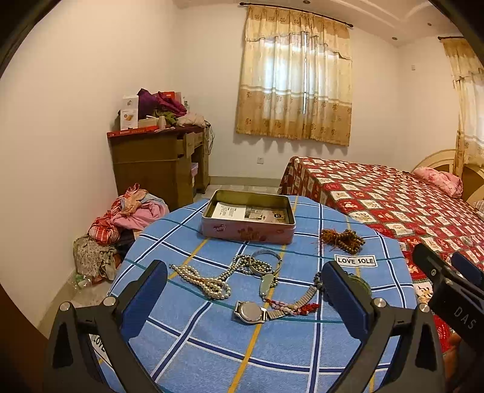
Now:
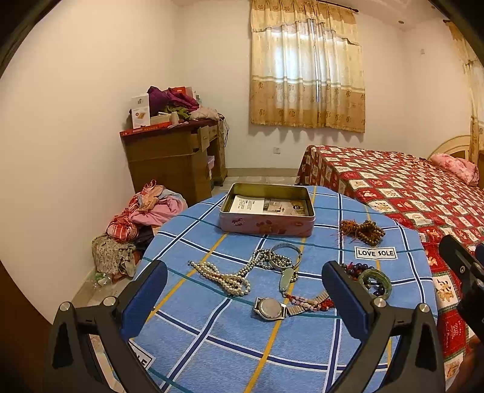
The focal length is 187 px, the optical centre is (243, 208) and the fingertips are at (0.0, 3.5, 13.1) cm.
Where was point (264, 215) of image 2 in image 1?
[246, 222]
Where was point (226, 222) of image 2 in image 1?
[207, 228]
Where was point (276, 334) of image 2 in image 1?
[257, 337]
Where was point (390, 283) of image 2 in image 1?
[370, 289]
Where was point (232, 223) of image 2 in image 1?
[214, 228]
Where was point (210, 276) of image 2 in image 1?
[190, 279]
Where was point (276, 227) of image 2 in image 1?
[257, 234]
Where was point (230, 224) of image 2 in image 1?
[211, 229]
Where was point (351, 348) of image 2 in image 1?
[336, 350]
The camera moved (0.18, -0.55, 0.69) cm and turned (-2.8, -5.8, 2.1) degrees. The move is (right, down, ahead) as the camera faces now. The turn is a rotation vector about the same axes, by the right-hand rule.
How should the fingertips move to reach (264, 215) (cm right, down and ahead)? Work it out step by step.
Match in image 1: (246, 222)
Lens distortion: small
With the camera's turn undone = (246, 222) rotated by (2.8, 5.8, -2.1) degrees = (265, 212)
Disparity in y = 212 - 215 = -3 px, too small to triangulate
Estimated depth ≈ 36.5 cm
Right of the camera = (x - centre x) * depth / focal length = (264 - 243) * 36.5 / 187 = 4.1 cm
Down from the camera = (y - centre y) * depth / focal length = (215 - 208) * 36.5 / 187 = 1.4 cm
From the fingertips = (right, down, depth) - fingertips = (4.1, 1.4, 36.5) - (0.0, 3.5, 13.1) = (4.1, -2.1, 23.4) cm
Would the fingertips close on that exact spot? no
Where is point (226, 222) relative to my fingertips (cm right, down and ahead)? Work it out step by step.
Match in image 1: (207, 228)
Lens distortion: small
With the camera's turn undone = (207, 228) rotated by (2.8, 5.8, -2.1) degrees = (227, 220)
Disparity in y = 220 - 222 = -2 px, too small to triangulate
Estimated depth ≈ 38.5 cm
Right of the camera ≈ -3.6 cm
Down from the camera ≈ 3.0 cm
From the fingertips = (right, down, depth) - fingertips = (-3.6, 3.0, 38.5) - (0.0, 3.5, 13.1) = (-3.6, -0.5, 25.4) cm
Would the fingertips close on that exact spot? no
